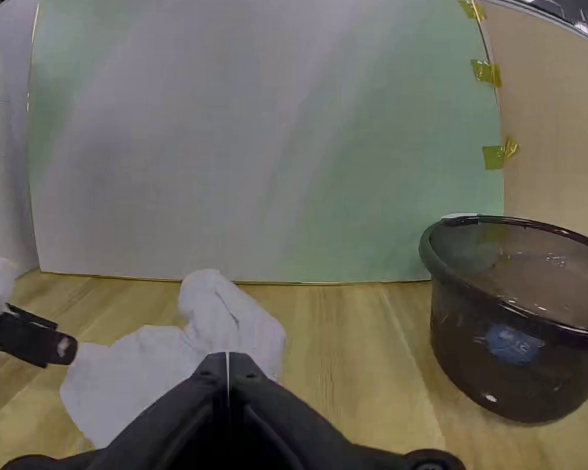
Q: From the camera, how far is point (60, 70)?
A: 46.6 centimetres
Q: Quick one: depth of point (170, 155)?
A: 51.8 centimetres
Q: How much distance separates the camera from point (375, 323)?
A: 45.1 centimetres
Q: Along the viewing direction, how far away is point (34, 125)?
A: 48.7 centimetres
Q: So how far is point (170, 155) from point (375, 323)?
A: 48.6 centimetres
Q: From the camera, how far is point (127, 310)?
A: 45.7 centimetres
